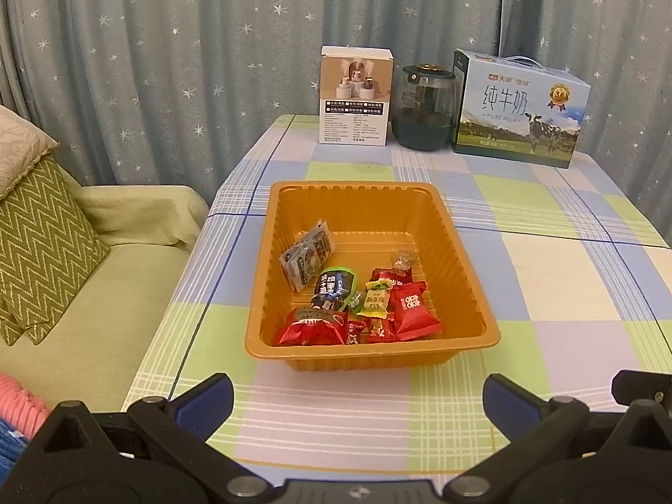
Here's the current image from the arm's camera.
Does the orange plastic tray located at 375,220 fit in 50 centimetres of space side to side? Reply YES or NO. YES
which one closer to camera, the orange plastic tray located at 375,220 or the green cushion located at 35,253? orange plastic tray
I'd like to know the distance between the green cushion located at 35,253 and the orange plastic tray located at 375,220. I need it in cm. 85.9
